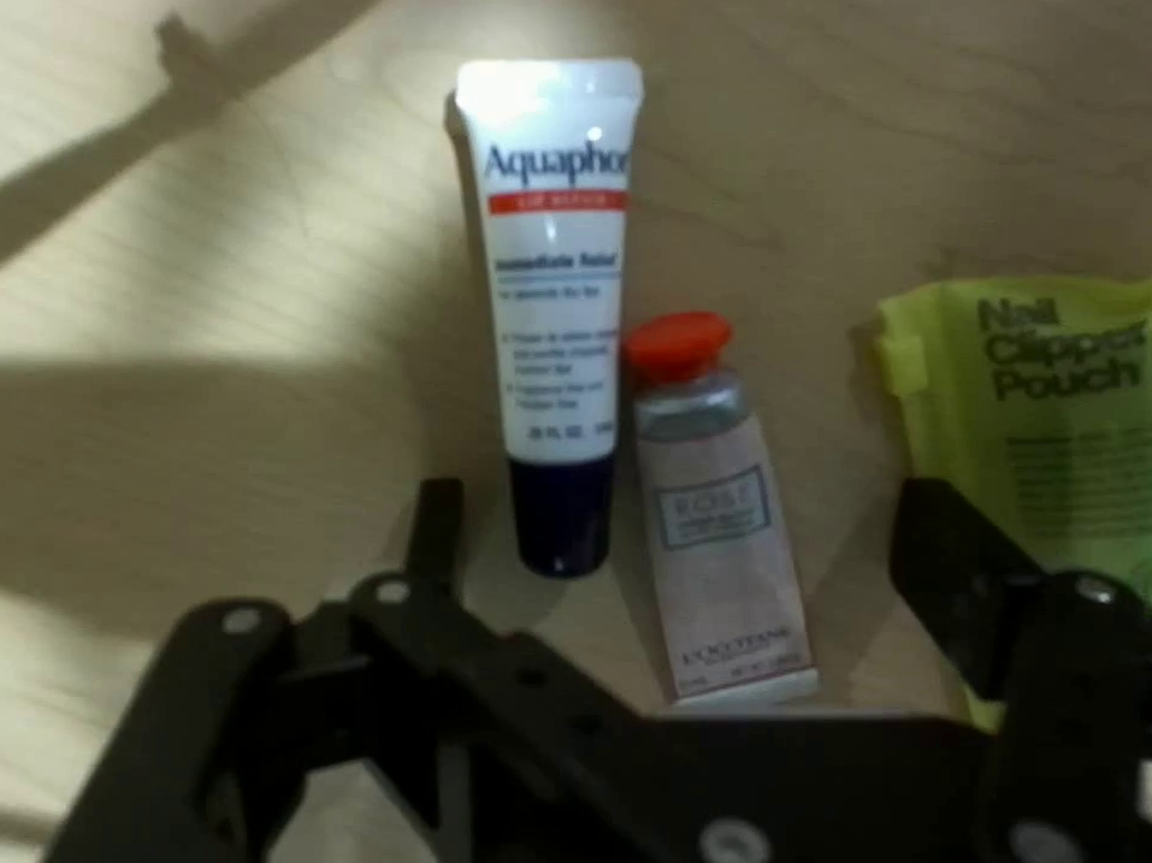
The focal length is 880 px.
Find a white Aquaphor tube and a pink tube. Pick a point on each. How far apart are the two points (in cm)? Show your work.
White Aquaphor tube: at (556, 299), depth ~ 13.8 cm
Pink tube: at (727, 555), depth ~ 15.7 cm
Difference in the image plane ~ 5.3 cm
Depth difference = 15.7 - 13.8 = 1.9 cm
Total distance = sqrt(difference in the image plane**2 + depth difference**2) = sqrt(5.3**2 + 1.9**2) = 5.6 cm
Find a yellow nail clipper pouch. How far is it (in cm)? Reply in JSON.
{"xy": [1106, 419], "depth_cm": 14.5}
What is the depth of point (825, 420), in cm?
16.0
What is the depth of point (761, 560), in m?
0.159
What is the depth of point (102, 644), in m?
0.170
